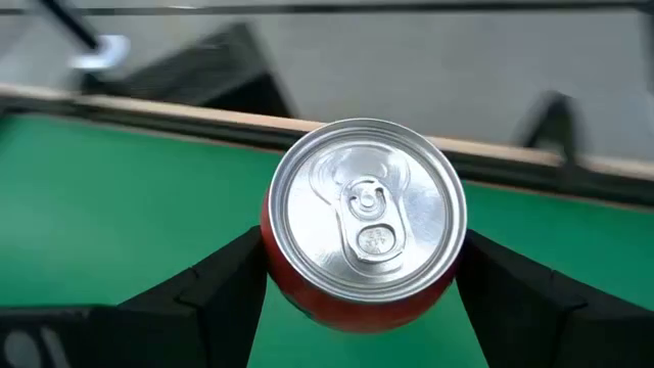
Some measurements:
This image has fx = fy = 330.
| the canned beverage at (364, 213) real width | 53 mm |
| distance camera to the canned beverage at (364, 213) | 88 mm |
